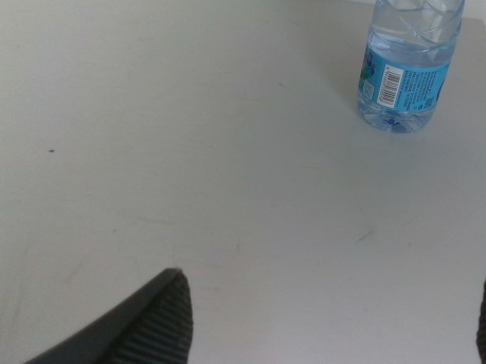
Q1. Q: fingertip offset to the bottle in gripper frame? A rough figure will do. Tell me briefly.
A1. Should be 63mm right, 45mm up and 252mm forward.

